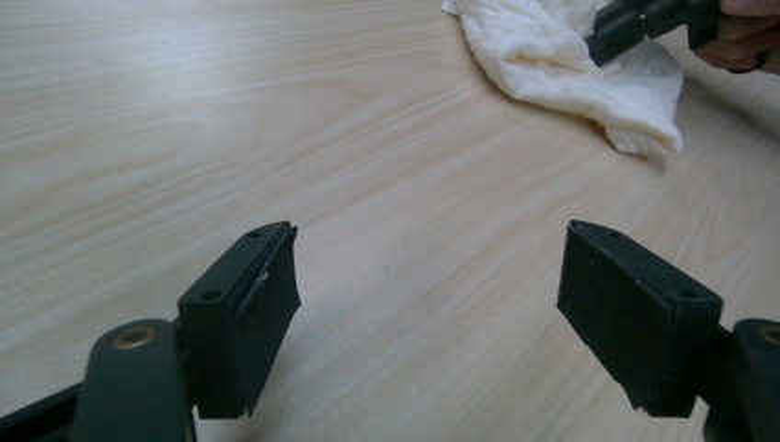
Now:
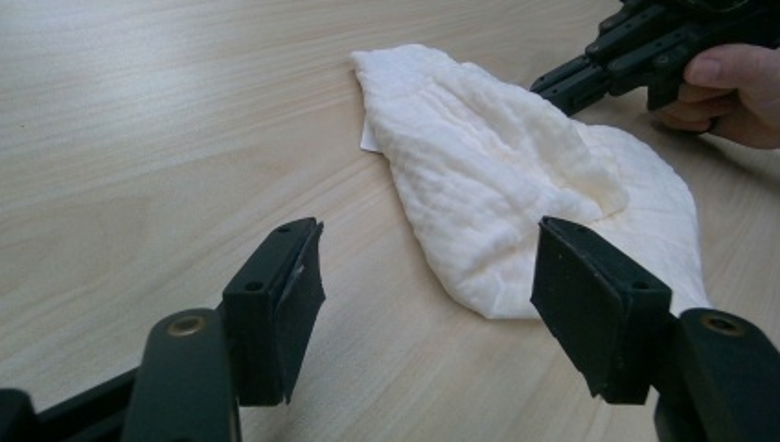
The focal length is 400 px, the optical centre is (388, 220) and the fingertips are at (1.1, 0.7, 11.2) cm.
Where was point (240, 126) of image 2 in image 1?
[323, 62]
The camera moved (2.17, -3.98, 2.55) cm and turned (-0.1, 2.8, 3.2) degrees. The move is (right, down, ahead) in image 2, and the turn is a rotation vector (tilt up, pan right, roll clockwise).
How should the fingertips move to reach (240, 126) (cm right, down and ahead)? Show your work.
In image 1: (323, 62)
Lens distortion: small
With the camera's turn undone = (323, 62) rotated by (0.1, -2.8, -3.2) degrees = (294, 64)
Shift in y = 64 - 126 = -62 px
Pixels from centre = 64 - 220 = -156 px
Depth = (focal length * move down - pixels from centre * move ahead) / shift = (400 * (-3.98) - (-156) * 2.55) / (-62) = (-1592 - (-397.8)) / (-62) = -1194.2 / (-62) = 19.3 cm
Right of the camera = (x - centre x) * depth / focal length = (240 - 388) * 19.3 / 400 = -7.1 cm
Down from the camera = (y - centre y) * depth / focal length = (126 - 220) * 19.3 / 400 = -4.5 cm
From the fingertips = (right, down, depth) - fingertips = (-7.1, -4.5, 19.3) - (1.1, 0.7, 11.2) = (-8.2, -5.2, 8.1) cm
If I closed now, would that point be between the fingertips? no
